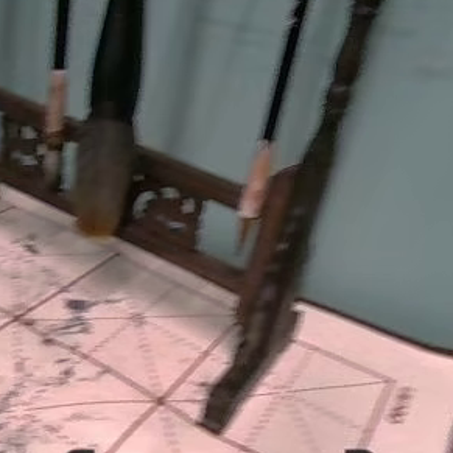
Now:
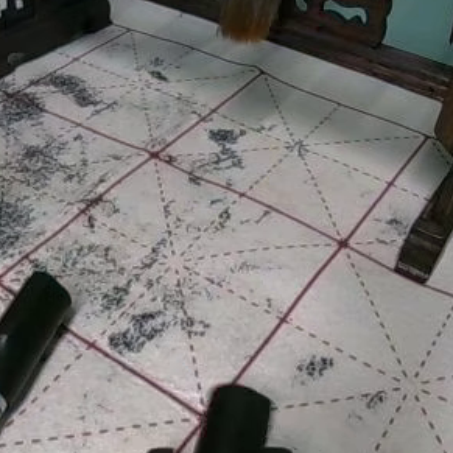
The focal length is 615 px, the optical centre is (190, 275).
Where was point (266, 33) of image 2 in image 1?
[112, 232]
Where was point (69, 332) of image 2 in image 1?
out of view
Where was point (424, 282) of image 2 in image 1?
[218, 434]
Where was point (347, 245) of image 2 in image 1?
[163, 402]
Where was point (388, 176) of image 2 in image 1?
[204, 347]
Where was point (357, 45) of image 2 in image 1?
[177, 249]
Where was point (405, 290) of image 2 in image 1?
[203, 440]
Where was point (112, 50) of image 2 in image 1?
out of view
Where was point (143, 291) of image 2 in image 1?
out of view
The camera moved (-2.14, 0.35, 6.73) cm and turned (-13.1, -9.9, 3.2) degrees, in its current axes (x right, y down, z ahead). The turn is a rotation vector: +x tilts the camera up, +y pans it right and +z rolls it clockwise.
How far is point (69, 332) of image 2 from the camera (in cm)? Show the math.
Match in image 1: out of view, so can't triangulate
Depth by eye ≈ 22.0 cm
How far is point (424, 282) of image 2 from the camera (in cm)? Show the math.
Match in image 1: (218, 434)
Lens distortion: small
Corrected for the turn = (218, 434) rotated by (13.1, 9.9, -3.2) degrees = (329, 287)
Parallax in x = 329 - 424 = -95 px
Pixels from centre = 329 - 190 = 139 px
Depth = (focal length · move right - pixels from centre · move ahead) / parallax = (615 · (-2.14) - 139 · 6.73) / (-95) = (-1316.1 - 935.47) / (-95) = -2251.57 / (-95) = 23.7 cm
